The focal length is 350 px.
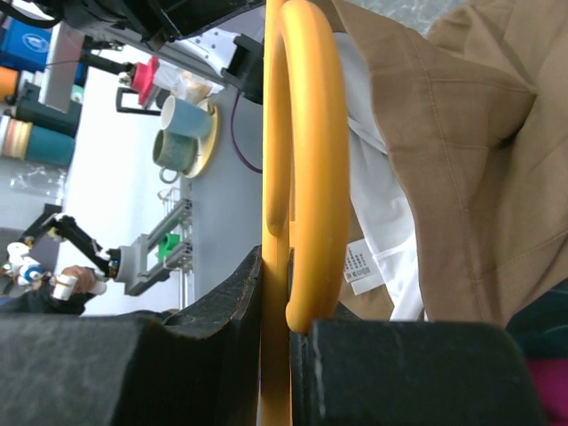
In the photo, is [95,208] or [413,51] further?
[95,208]

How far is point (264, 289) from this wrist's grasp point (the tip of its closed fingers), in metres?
0.045

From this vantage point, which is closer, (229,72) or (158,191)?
(229,72)

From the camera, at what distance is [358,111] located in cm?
29.0

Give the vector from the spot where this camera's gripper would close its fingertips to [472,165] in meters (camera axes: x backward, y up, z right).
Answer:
(-0.039, 0.043, 0.104)

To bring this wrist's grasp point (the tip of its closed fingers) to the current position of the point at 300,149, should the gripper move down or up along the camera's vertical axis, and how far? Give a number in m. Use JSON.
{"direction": "up", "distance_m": 0.028}

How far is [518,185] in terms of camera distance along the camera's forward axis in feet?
0.704

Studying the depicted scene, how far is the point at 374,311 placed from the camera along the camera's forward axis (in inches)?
10.88

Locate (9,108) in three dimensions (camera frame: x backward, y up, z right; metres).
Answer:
(-2.051, 0.610, -1.675)

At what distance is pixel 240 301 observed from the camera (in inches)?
3.43

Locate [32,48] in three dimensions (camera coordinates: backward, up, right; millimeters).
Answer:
(-2085, 985, -1563)

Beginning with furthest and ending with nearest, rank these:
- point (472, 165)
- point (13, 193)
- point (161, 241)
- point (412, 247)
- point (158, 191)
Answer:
point (158, 191) → point (13, 193) → point (161, 241) → point (412, 247) → point (472, 165)

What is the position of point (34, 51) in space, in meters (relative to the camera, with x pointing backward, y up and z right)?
(-2.087, 0.965, -1.554)

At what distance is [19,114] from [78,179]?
19.59 inches

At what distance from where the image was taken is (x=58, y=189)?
7.167 ft

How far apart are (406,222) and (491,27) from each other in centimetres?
19.5

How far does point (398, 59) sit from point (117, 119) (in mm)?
2577

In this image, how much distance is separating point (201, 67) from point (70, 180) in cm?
175.8

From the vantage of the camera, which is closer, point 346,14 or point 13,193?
point 346,14

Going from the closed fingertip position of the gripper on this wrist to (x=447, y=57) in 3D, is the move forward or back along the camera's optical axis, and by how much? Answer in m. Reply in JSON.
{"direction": "forward", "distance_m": 0.064}

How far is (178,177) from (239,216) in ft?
1.094

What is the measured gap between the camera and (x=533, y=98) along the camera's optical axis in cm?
24.4

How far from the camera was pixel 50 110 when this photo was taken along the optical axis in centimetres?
215.5

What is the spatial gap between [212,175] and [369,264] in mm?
601

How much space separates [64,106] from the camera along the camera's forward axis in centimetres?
92.9

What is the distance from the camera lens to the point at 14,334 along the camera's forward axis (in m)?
0.033

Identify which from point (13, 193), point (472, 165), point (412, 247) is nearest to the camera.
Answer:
point (472, 165)
